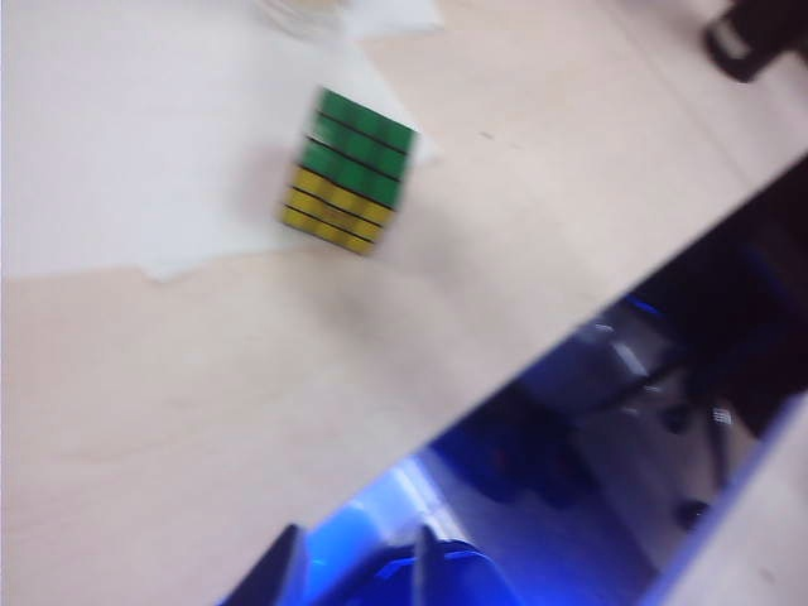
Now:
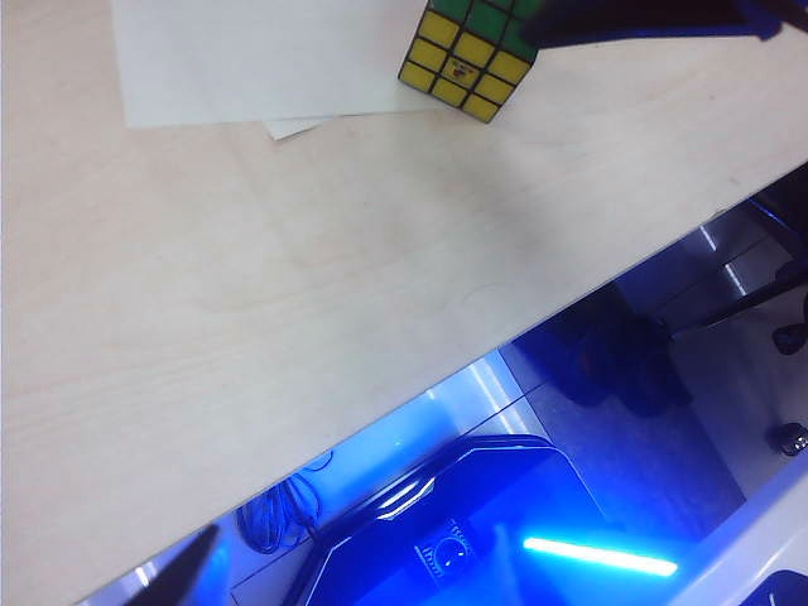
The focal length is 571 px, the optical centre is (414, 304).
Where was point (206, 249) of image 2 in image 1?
[81, 398]
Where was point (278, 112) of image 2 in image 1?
[160, 258]
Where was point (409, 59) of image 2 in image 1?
[288, 205]
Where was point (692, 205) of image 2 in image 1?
[555, 318]
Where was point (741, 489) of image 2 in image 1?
[658, 572]
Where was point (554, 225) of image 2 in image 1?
[434, 346]
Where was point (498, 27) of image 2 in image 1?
[363, 181]
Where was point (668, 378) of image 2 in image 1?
[577, 466]
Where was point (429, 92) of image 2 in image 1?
[310, 232]
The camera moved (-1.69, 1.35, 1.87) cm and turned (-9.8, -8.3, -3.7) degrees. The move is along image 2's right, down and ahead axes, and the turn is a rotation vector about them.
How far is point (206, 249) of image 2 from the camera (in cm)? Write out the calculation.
Same point in image 1: (81, 398)
Lens distortion: small
With the camera's turn undone = (81, 398) rotated by (9.8, 8.3, 3.7) degrees = (185, 279)
Shift in y = 279 - 249 = 30 px
Pixels from centre = 279 - 304 = -25 px
Depth = (focal length * move down - pixels from centre * move ahead) / shift = (571 * 1.35 - (-25) * 1.87) / 30 = (770.85 - (-46.75)) / 30 = 817.6 / 30 = 27.3 cm
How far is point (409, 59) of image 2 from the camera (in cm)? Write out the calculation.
Same point in image 1: (288, 205)
Lens distortion: small
With the camera's turn undone = (288, 205) rotated by (9.8, 8.3, 3.7) degrees = (379, 98)
Shift in y = 98 - 59 = 39 px
Pixels from centre = 98 - 304 = -206 px
Depth = (focal length * move down - pixels from centre * move ahead) / shift = (571 * 1.35 - (-206) * 1.87) / 39 = (770.85 - (-385.22)) / 39 = 1156.07 / 39 = 29.6 cm
